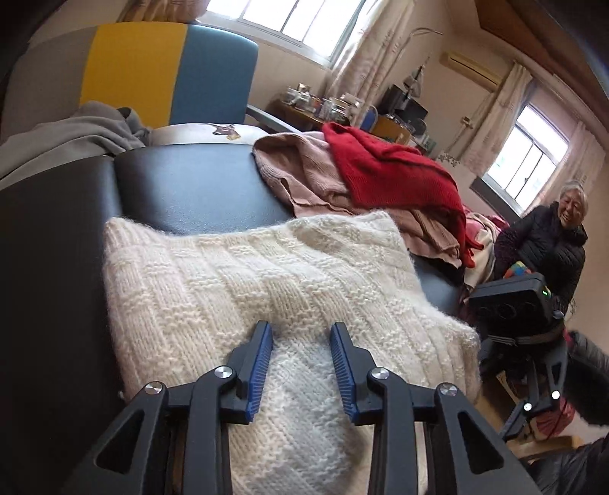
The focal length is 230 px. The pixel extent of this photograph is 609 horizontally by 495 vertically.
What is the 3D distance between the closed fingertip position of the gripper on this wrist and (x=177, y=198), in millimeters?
247

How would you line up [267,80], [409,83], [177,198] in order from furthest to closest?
[409,83]
[267,80]
[177,198]

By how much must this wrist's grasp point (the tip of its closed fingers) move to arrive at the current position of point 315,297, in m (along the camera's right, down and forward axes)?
(0.009, -0.015, 0.005)

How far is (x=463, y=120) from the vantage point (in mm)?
2031

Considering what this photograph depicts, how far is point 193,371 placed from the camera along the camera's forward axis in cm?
9.1

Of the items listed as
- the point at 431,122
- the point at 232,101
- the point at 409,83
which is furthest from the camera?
the point at 431,122

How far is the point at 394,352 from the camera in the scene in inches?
5.09

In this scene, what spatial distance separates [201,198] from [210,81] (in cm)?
81.2

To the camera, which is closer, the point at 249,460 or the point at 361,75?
the point at 249,460

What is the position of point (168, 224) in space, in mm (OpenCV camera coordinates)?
(-155, -46, 238)

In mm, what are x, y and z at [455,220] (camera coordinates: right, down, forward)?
(347, -98, 438)

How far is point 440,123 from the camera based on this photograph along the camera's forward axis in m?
2.211

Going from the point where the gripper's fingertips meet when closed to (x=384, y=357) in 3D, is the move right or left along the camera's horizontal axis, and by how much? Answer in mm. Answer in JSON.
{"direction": "right", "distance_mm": 50}

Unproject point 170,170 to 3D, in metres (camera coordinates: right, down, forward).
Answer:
(-0.205, -0.146, 0.303)

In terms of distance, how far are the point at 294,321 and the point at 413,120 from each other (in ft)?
9.568

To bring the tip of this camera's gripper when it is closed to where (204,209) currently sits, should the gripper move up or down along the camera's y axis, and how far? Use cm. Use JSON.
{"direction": "up", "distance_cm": 10.4}

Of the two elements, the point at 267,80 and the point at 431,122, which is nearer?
the point at 267,80

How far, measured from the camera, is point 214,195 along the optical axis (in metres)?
0.305

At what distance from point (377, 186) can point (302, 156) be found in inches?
6.25

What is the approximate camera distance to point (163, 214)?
244 millimetres

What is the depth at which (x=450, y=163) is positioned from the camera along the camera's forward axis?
241.1 cm

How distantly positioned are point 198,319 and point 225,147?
1.385 feet

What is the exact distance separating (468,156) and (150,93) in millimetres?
3298

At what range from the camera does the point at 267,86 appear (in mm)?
1134

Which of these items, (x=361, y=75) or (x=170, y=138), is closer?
(x=170, y=138)

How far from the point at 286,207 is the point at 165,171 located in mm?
203

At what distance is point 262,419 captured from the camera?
8.5 cm
